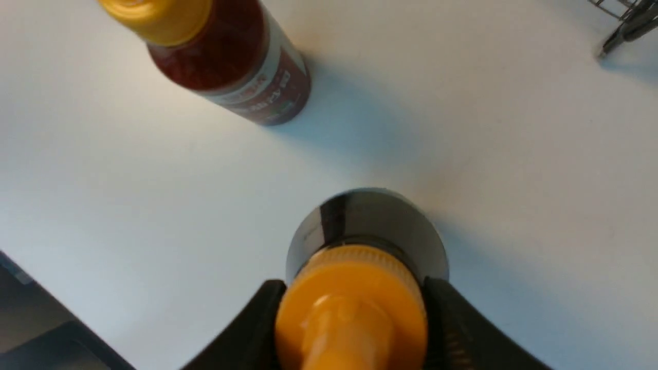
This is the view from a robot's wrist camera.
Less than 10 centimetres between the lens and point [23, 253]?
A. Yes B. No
B
